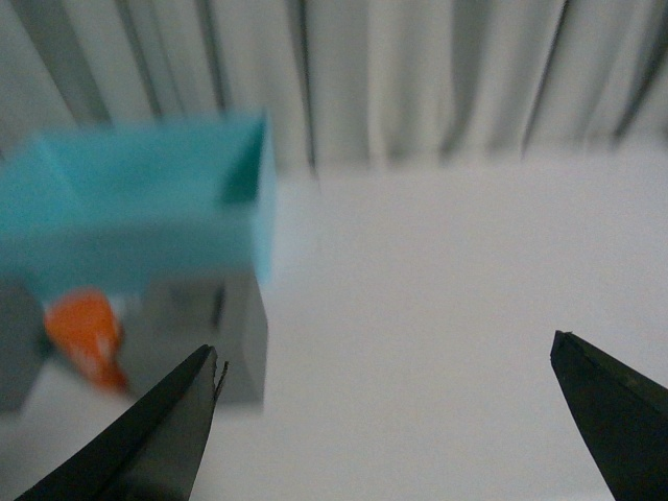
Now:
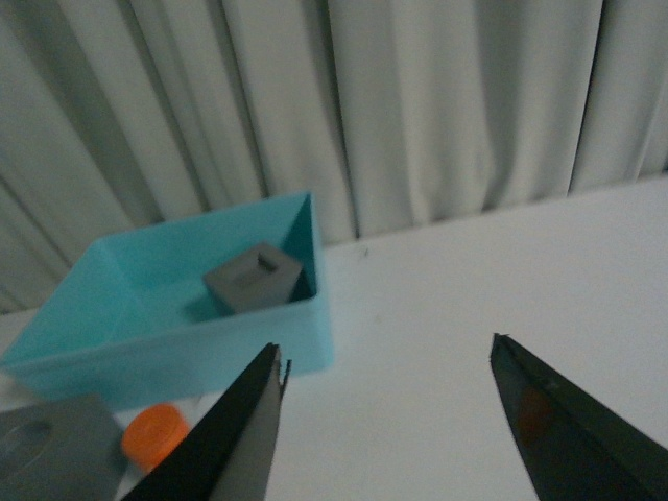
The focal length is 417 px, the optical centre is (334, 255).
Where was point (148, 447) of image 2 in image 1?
[71, 329]
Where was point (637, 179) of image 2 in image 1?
[590, 139]
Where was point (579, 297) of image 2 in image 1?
[510, 240]
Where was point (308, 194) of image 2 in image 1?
[264, 113]
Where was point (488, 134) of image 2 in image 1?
[451, 74]
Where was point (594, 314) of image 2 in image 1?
[520, 256]
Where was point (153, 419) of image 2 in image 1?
[79, 305]
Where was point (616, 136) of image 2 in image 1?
[571, 94]
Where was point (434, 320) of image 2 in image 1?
[373, 249]
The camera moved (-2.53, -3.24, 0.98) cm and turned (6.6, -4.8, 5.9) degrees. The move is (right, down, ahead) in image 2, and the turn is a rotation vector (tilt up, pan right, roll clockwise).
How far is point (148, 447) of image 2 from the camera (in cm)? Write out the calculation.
Match in image 1: (71, 329)
Lens distortion: small
Without the rotation = (71, 329) rotated by (-6.6, 4.8, -5.9) degrees = (122, 400)
Shift in y = 400 - 447 = -47 px
Pixels from centre = 400 - 255 = 145 px
Depth = (focal length * move down - pixels from centre * move ahead) / shift = (417 * (-3.24) - 145 * 0.98) / (-47) = (-1351.08 - 142.1) / (-47) = -1493.18 / (-47) = 31.8 cm
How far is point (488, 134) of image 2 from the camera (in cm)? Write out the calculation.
Match in image 1: (451, 74)
Lens distortion: small
Without the rotation = (451, 74) rotated by (-6.6, 4.8, -5.9) degrees = (467, 112)
Shift in y = 112 - 134 = -22 px
Pixels from centre = 112 - 255 = -143 px
Depth = (focal length * move down - pixels from centre * move ahead) / shift = (417 * (-3.24) - (-143) * 0.98) / (-22) = (-1351.08 - (-140.14)) / (-22) = -1210.94 / (-22) = 55.0 cm
